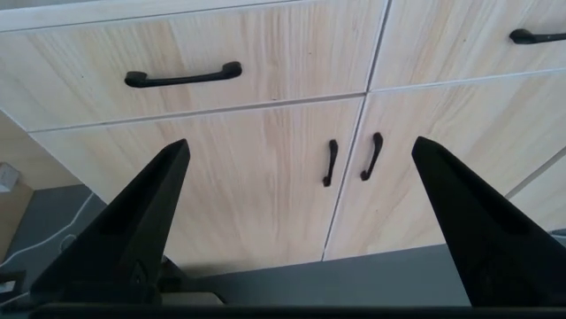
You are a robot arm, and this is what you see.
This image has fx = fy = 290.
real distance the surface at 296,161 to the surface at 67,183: 1190 mm
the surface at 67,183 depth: 1251 mm
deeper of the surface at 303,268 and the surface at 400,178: the surface at 303,268
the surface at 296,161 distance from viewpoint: 547 mm
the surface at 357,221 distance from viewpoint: 788 mm
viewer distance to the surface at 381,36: 340 mm
